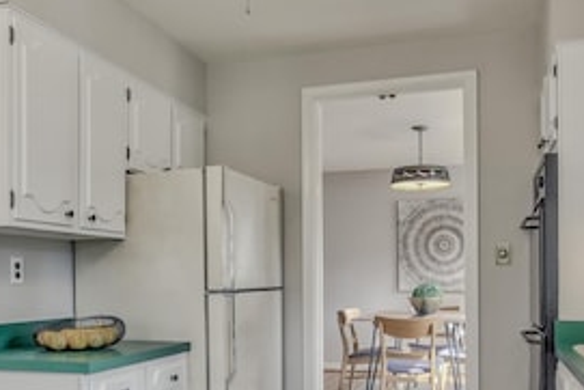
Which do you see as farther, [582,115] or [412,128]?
[412,128]

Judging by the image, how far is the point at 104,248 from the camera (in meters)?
2.89

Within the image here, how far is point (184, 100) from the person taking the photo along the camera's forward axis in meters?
3.56

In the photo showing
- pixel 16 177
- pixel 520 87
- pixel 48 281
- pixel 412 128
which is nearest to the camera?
pixel 16 177

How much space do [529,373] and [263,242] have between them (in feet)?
4.89

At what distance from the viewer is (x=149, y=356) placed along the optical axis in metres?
2.42

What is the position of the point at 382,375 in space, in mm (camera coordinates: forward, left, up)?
(4641, -697, -1406)

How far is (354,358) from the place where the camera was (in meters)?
5.08

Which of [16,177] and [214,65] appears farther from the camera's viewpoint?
[214,65]

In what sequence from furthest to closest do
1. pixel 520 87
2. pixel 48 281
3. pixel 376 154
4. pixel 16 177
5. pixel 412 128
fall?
pixel 376 154 → pixel 412 128 → pixel 520 87 → pixel 48 281 → pixel 16 177

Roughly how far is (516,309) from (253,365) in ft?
4.51

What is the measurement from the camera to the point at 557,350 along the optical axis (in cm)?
226

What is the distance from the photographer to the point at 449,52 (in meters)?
3.48

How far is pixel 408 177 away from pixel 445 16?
263 centimetres

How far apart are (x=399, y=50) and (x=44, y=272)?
2.20 meters

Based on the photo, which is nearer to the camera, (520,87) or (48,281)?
(48,281)

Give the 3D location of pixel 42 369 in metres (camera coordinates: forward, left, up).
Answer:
(2.04, 0.85, -0.60)

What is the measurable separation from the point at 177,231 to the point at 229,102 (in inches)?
48.2

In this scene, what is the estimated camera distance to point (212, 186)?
2.79 meters

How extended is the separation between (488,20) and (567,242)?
139 centimetres

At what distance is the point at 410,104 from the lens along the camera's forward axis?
15.9 feet

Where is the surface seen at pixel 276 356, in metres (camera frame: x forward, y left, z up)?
(3.34, 0.08, -0.90)

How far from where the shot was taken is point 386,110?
197 inches
